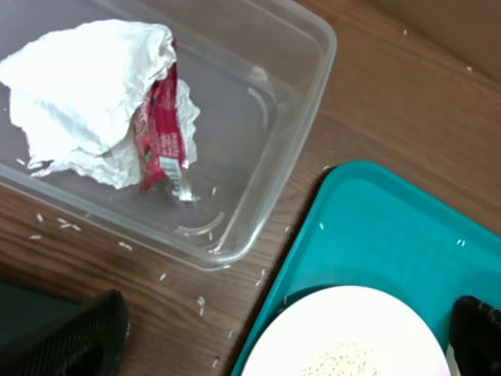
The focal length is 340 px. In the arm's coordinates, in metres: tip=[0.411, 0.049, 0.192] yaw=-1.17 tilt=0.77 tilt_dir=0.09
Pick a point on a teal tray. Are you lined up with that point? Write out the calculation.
Teal tray: at (380, 234)
Going straight down, the gripper lands at: (218, 291)
Error right in the picture ≈ 0.150 m
Error up in the picture ≈ 0.054 m
Picture right, in the arm's axes = (cos(yaw), sin(yaw)) = (cos(-1.17), sin(-1.17)) = (0.390, -0.921)
Picture up, in the arm's axes = (-sin(yaw), cos(yaw)) = (0.921, 0.390)
Move = error right * picture right + error up * picture up = 0.150 * (0.390, -0.921) + 0.054 * (0.921, 0.390) = (0.108, -0.117) m
Target = tip + move = (0.411, 0.049) + (0.108, -0.117) = (0.519, -0.068) m
Distance to move = sqrt(0.108^2 + (-0.117)^2) = 0.159 m
Lined up (within 0.02 m)? 0.159 >= 0.02, so no
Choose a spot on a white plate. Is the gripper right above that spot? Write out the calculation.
White plate: at (353, 316)
Going straight down, the gripper lands at: (218, 291)
Error right in the picture ≈ 0.113 m
Error up in the picture ≈ -0.021 m
Picture right, in the arm's axes = (cos(yaw), sin(yaw)) = (cos(-1.17), sin(-1.17)) = (0.390, -0.921)
Picture up, in the arm's axes = (-sin(yaw), cos(yaw)) = (0.921, 0.390)
Move = error right * picture right + error up * picture up = 0.113 * (0.390, -0.921) + (-0.021) * (0.921, 0.390) = (0.025, -0.112) m
Target = tip + move = (0.411, 0.049) + (0.025, -0.112) = (0.436, -0.063) m
Distance to move = sqrt(0.025^2 + (-0.112)^2) = 0.115 m
Lined up (within 0.02 m)? 0.115 >= 0.02, so no
